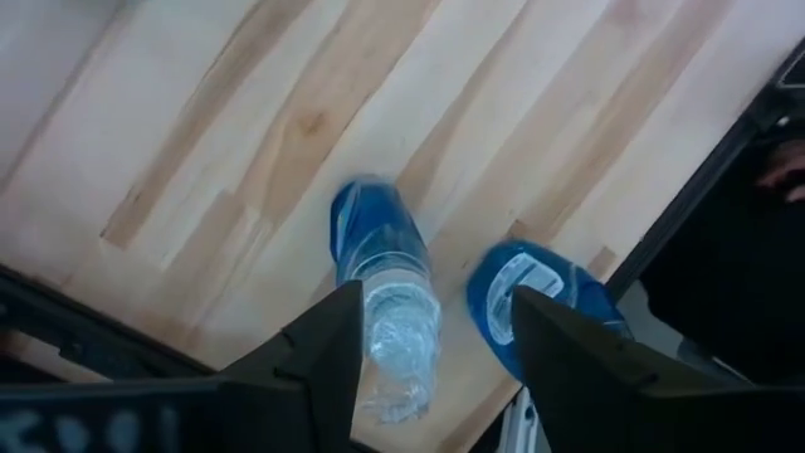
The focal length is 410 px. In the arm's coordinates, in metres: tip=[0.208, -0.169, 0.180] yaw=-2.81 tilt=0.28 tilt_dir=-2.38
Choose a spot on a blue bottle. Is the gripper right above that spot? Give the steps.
Blue bottle: pixel (521, 263)
Where the gripper would land: (379, 226)
Offset right in the image ≈ 0.104 m
Offset up in the image ≈ -0.042 m
Image right, in the arm's axes = (cos(yaw), sin(yaw)) = (cos(-2.81), sin(-2.81)) = (-0.946, -0.326)
Image up, in the arm's axes = (-sin(yaw), cos(yaw)) = (0.326, -0.946)
Move = offset right × image right + offset up × image up = 0.104 × (-0.946, -0.326) + (-0.042) × (0.326, -0.946) = (-0.112, 0.006) m
New position = tip + move = (0.208, -0.169) + (-0.112, 0.006) = (0.096, -0.163) m
Distance to move = √((-0.112)² + 0.006²) = 0.112 m
Lined up (within 0.02 m)? 0.112 ≥ 0.02, so no
